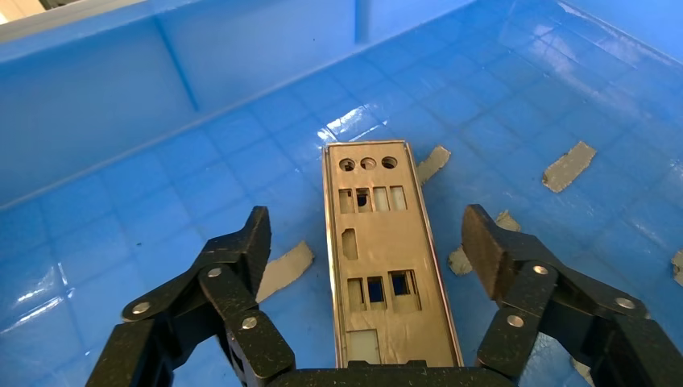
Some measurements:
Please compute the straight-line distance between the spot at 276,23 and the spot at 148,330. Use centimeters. 18.3
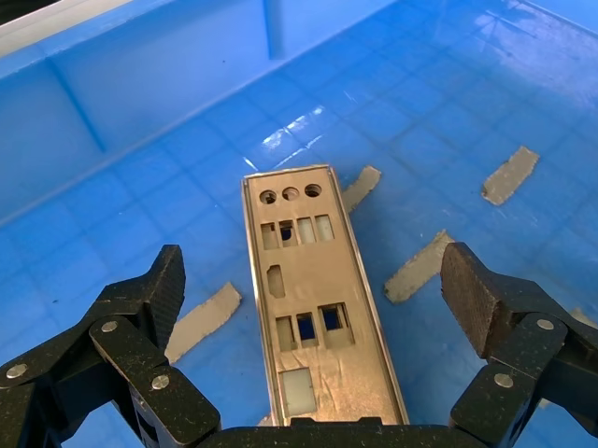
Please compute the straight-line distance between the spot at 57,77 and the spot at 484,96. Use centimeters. 24.3
